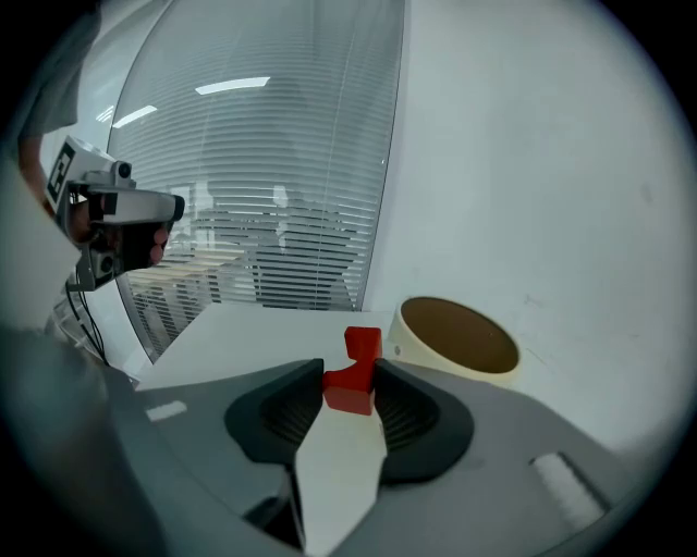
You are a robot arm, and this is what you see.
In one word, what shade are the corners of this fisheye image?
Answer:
Black
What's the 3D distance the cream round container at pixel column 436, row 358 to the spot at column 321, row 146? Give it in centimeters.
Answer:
53.3 centimeters.
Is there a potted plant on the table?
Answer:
No, there's no plant there.
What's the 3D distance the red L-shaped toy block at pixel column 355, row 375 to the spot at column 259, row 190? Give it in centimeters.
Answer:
50.4 centimeters.
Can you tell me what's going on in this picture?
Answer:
A gripper with black fingertips holds a small red block above a white table near a round cream container, while a hand holds another device on the left in front of a window with blinds.
